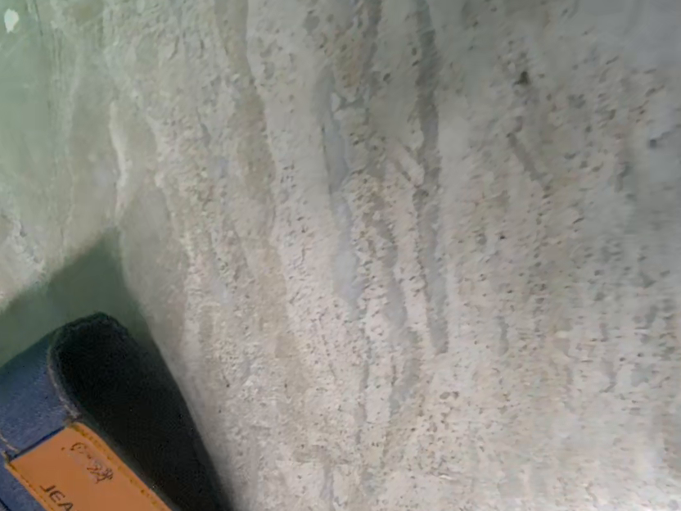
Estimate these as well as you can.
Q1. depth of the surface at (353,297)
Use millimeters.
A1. The surface at (353,297) sits about 169 mm away.

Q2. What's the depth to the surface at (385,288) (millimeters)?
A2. 164 mm from the camera.

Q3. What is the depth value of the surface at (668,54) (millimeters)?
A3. 129 mm from the camera.

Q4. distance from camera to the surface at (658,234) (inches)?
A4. About 5.2 in.

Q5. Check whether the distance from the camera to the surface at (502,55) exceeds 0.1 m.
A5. yes

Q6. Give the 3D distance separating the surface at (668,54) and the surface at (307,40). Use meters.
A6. My estimate is 0.091 m.

